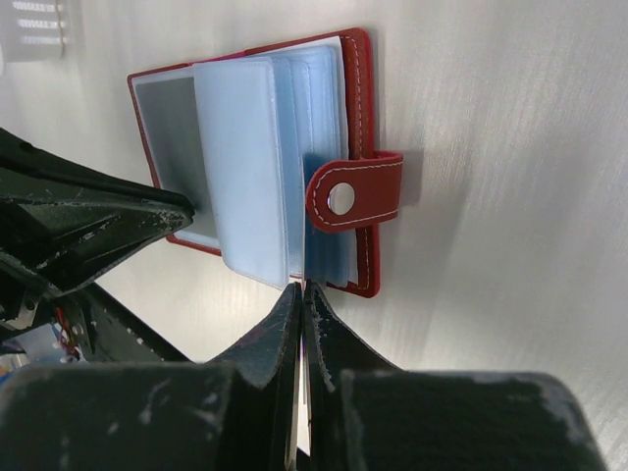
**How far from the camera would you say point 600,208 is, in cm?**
10.7 cm

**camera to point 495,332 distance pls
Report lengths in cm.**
13.7 cm

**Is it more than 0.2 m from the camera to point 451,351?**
no

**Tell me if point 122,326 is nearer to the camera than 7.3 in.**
no

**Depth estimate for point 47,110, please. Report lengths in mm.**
320 mm

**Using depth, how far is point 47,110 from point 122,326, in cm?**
20.2 cm

